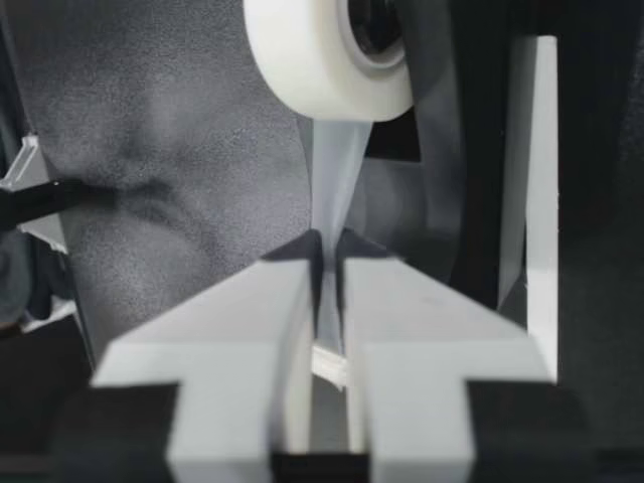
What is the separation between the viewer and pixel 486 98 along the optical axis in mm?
150

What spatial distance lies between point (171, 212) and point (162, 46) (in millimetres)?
82

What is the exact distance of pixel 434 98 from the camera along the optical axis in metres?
0.146

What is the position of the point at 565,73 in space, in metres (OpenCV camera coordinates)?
(0.064, -0.046, 0.167)

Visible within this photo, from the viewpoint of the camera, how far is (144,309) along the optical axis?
1.235ft

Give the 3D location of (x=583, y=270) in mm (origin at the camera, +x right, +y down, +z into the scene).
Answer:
(75, 6, 183)

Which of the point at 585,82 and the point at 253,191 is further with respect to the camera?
the point at 253,191

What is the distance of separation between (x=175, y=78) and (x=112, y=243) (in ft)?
0.436

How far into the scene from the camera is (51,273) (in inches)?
31.44

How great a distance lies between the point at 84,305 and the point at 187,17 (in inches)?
9.51

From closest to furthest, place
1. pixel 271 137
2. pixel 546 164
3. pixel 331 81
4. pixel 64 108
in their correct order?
pixel 331 81
pixel 546 164
pixel 271 137
pixel 64 108

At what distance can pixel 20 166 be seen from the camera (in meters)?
0.399

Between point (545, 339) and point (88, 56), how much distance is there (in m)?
0.258

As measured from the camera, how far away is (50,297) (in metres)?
0.825

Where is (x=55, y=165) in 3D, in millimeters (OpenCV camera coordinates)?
(-161, -52, 391)

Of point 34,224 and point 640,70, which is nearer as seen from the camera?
point 640,70

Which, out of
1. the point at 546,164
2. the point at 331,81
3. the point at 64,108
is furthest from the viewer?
the point at 64,108

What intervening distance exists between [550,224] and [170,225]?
200mm

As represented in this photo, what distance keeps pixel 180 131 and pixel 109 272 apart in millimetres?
137

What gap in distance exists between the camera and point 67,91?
0.349 meters

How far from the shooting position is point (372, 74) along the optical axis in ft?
0.473

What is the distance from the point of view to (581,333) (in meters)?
0.190
